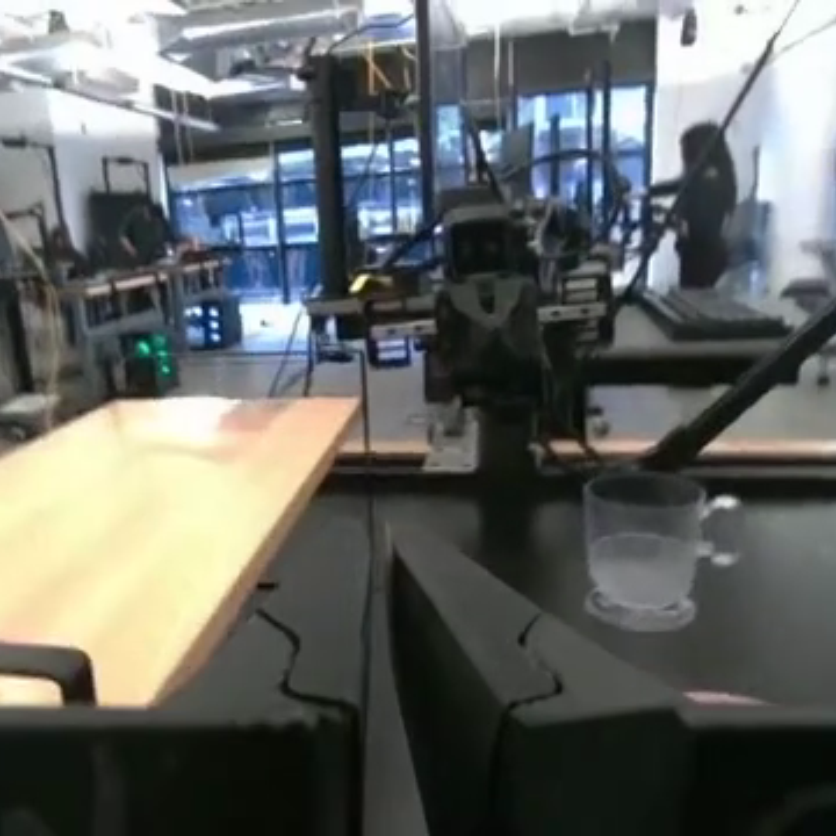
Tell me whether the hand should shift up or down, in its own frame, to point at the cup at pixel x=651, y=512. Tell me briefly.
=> Move down.
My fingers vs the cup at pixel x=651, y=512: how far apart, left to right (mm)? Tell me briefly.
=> 205 millimeters right, approximately.
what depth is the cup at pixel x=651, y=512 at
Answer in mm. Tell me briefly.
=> It's about 471 millimeters away.
